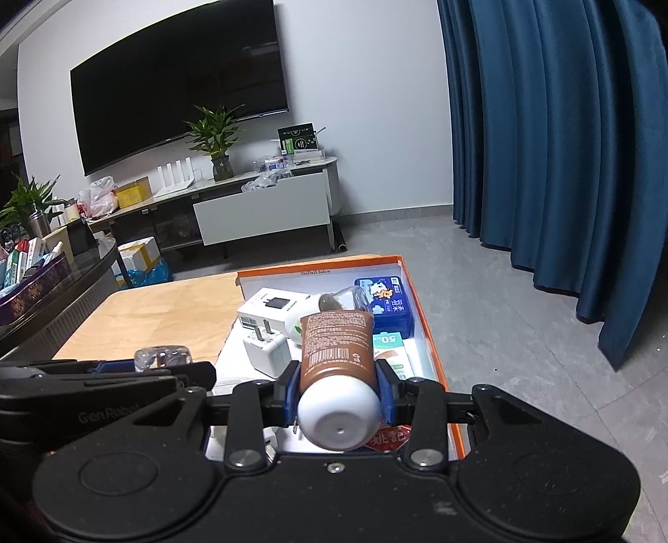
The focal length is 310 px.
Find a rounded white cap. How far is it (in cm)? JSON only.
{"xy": [339, 415], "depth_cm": 10.1}
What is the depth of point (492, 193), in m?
1.25
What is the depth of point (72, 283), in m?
0.51
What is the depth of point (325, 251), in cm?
154.6
